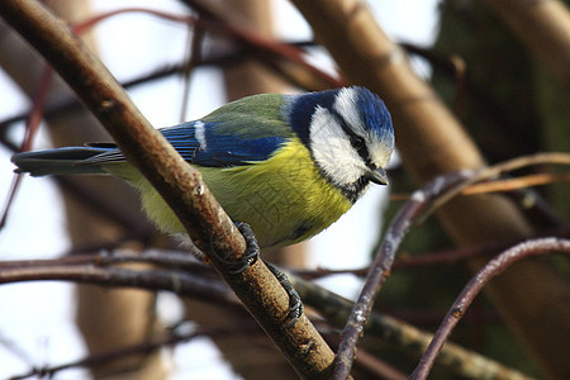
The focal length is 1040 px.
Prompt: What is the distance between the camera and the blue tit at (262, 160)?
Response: 29.5 cm.

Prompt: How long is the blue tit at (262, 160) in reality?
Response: 11.0 cm.

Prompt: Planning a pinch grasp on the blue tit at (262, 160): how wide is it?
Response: 4.5 cm.

